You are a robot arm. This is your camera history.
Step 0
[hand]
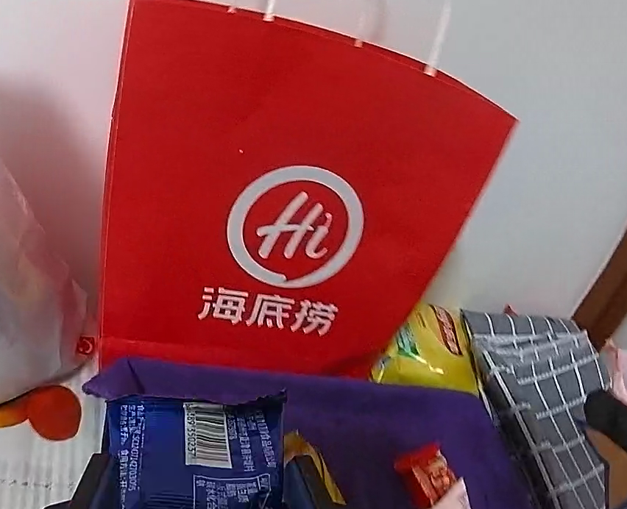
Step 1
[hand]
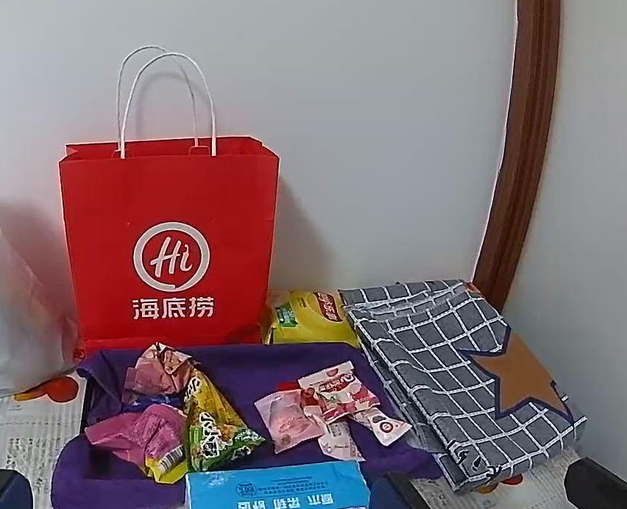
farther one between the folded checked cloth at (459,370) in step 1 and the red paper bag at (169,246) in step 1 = folded checked cloth
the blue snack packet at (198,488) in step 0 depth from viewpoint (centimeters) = 9.3
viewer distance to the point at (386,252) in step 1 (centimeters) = 73.4
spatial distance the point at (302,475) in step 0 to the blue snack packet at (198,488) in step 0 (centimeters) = 2.5
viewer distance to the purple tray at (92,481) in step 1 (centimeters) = 31.3
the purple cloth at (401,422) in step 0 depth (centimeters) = 36.5
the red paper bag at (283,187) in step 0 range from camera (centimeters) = 25.4
